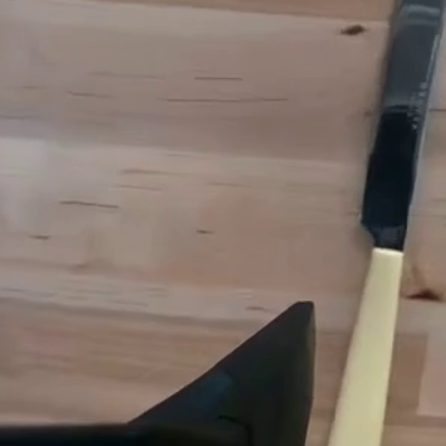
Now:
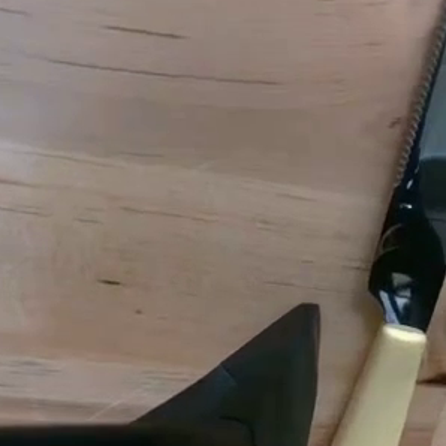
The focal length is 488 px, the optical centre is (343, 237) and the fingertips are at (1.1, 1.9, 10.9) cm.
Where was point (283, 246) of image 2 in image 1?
[304, 200]
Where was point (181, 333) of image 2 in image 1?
[246, 263]
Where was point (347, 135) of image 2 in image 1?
[337, 124]
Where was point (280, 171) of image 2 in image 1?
[299, 152]
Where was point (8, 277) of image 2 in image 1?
[146, 231]
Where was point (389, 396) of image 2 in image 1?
[379, 316]
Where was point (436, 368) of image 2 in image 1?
[419, 285]
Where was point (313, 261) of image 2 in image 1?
[323, 209]
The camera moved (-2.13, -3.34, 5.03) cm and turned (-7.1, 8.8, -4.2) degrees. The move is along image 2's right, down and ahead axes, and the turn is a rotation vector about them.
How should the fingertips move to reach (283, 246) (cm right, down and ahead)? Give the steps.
In image 1: (304, 200)
Lens distortion: small
Corrected for the turn = (304, 200) rotated by (7.1, -8.8, 4.2) degrees = (231, 131)
Parallax in y = 131 - 246 = -115 px
Pixels from centre = 131 - 237 = -106 px
Depth = (focal length · move down - pixels from centre · move ahead) / parallax = (488 · (-3.34) - (-106) · 5.03) / (-115) = (-1629.92 - (-533.18)) / (-115) = -1096.74 / (-115) = 9.5 cm
Right of the camera = (x - centre x) · depth / focal length = (283 - 343) · 9.5 / 488 = -1.2 cm
Down from the camera = (y - centre y) · depth / focal length = (246 - 237) · 9.5 / 488 = 0.2 cm
From the fingertips = (right, down, depth) - fingertips = (-1.2, 0.2, 9.5) - (1.1, 1.9, 10.9) = (-2.3, -1.7, -1.4) cm
Is that point where the fingertips would close? no
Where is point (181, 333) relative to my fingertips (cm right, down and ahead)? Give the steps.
In image 1: (246, 263)
Lens distortion: small
Corrected for the turn = (246, 263) rotated by (7.1, -8.8, 4.2) degrees = (165, 192)
Parallax in y = 192 - 333 = -141 px
Pixels from centre = 192 - 237 = -45 px
Depth = (focal length · move down - pixels from centre · move ahead) / parallax = (488 · (-3.34) - (-45) · 5.03) / (-141) = (-1629.92 - (-226.35)) / (-141) = -1403.57 / (-141) = 10.0 cm
Right of the camera = (x - centre x) · depth / focal length = (181 - 343) · 10.0 / 488 = -3.3 cm
Down from the camera = (y - centre y) · depth / focal length = (333 - 237) · 10.0 / 488 = 2.0 cm
From the fingertips = (right, down, depth) - fingertips = (-3.3, 2.0, 10.0) - (1.1, 1.9, 10.9) = (-4.4, 0.1, -0.9) cm
Is that point where the fingertips would close? maybe
